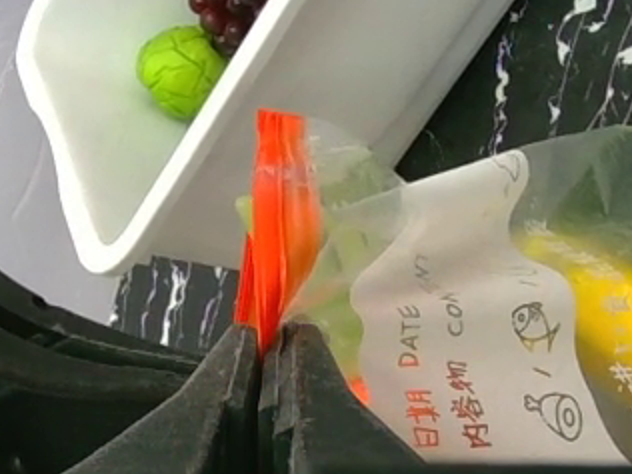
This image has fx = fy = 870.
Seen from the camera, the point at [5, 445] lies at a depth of 22.6 centimeters.
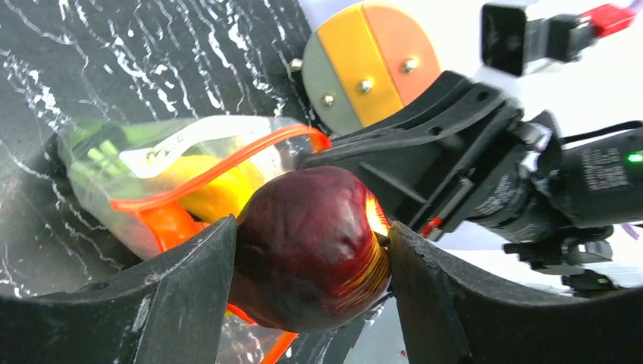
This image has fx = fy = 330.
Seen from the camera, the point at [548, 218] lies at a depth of 24.3 centimeters.
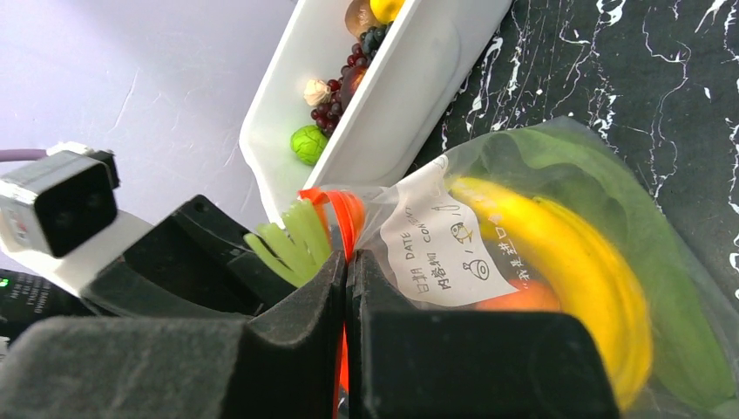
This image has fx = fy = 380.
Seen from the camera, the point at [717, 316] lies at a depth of 25.4 centimeters.
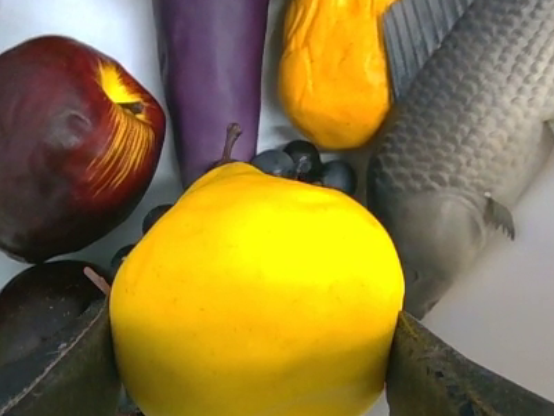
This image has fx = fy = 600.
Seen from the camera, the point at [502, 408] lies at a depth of 8.2 centimeters.
